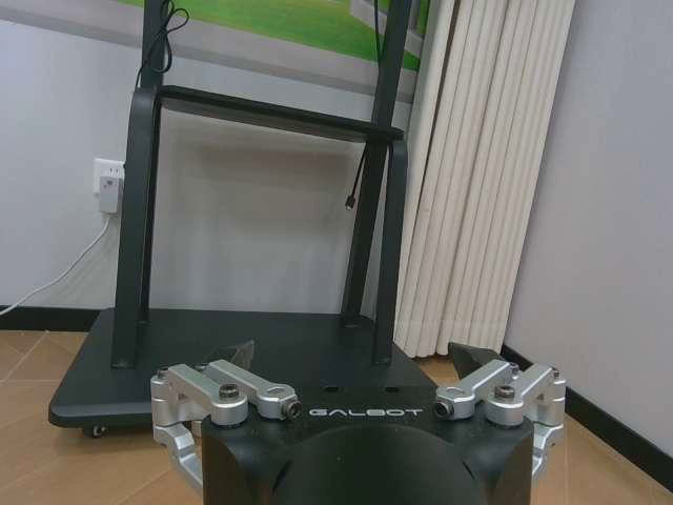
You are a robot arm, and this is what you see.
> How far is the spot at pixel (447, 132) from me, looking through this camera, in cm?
It's about 100.9 cm away.
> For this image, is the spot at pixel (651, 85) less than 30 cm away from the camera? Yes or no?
no
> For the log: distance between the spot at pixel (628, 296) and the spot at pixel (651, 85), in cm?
Roughly 45.3 cm in a straight line.
